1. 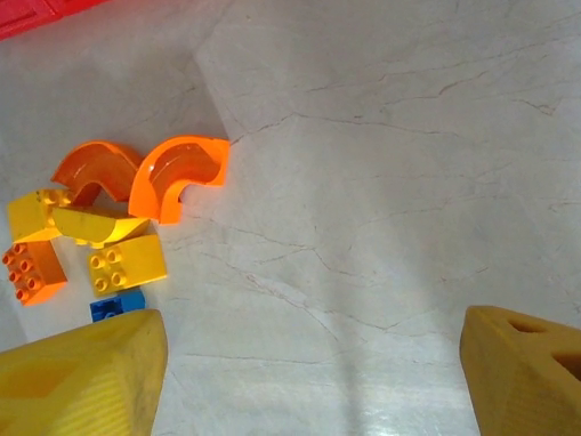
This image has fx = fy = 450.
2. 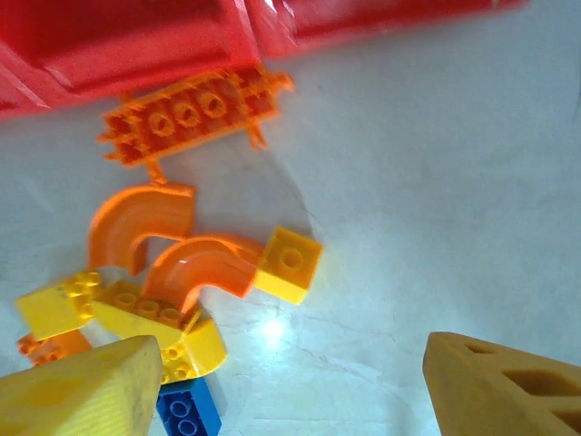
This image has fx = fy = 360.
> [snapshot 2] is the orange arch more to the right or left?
left
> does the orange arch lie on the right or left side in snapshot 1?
left
